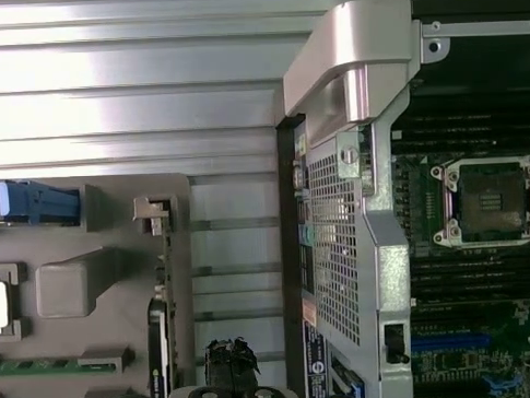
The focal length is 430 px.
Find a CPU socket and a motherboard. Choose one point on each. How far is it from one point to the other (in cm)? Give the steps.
CPU socket: at (490, 192), depth ≈ 36.0 cm
Motherboard: at (475, 157), depth ≈ 36.0 cm
Gap across the image ≈ 3.2 cm
Depth gap = 36.0 − 36.0 = 0.0 cm
Total distance = √(gap across the image² + depth gap²) = √(3.2² + 0.0²) = 3.2 cm
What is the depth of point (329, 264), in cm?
28.5
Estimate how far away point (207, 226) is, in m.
0.376
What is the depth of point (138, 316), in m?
0.371
